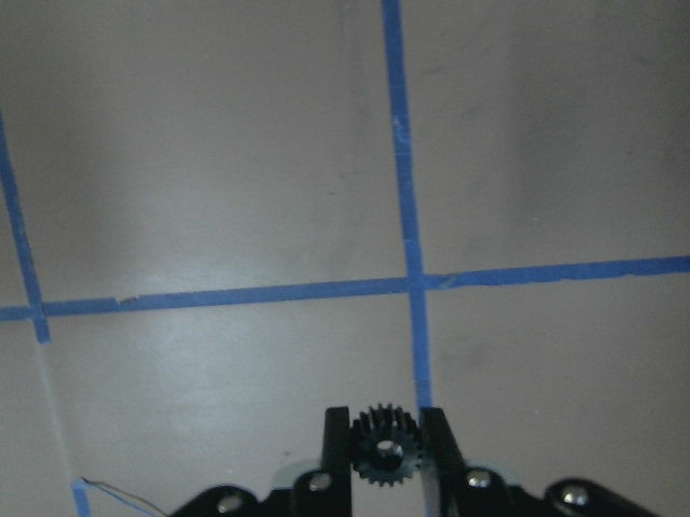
Operator: please estimate depth for the point at column 187, row 58
Tell me briefly.
Robot: 11.3 inches from the camera.
Operator: distance from camera to the point at column 426, row 480? Tell me briefly.
Robot: About 4.5 inches from the camera.
Operator: From where this photo was taken, how far away is the point at column 516, row 43? Tell me briefly.
Robot: Roughly 10.7 inches.
Operator: Checking: how far is the point at column 666, row 296 from my camera right now? Tell me briefly.
Robot: The point at column 666, row 296 sits about 11.6 inches away.
Operator: Give me the direct distance from the point at column 123, row 480 to the point at column 426, row 480. Tell me briefly.
Robot: 12.4 inches
